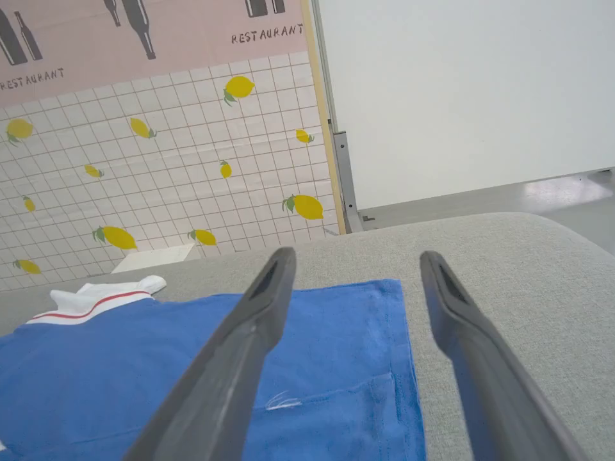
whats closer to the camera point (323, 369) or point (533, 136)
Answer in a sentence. From the camera's viewpoint, the closer of point (323, 369) and point (533, 136) is point (323, 369).
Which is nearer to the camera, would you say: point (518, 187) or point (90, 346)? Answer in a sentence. Comparing point (518, 187) with point (90, 346), the nearer to the camera is point (90, 346).
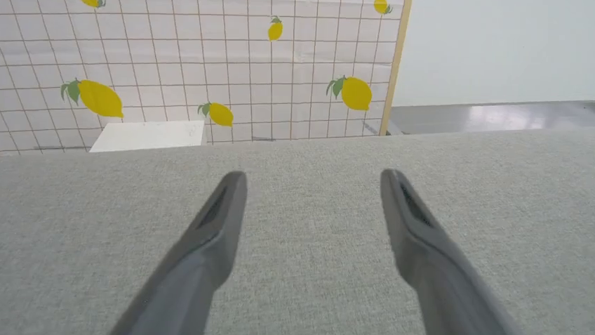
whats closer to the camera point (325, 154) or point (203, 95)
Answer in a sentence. From the camera's viewpoint, the closer of point (325, 154) and point (203, 95) is point (325, 154).
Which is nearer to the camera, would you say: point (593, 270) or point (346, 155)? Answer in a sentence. Comparing point (593, 270) with point (346, 155), the nearer to the camera is point (593, 270).
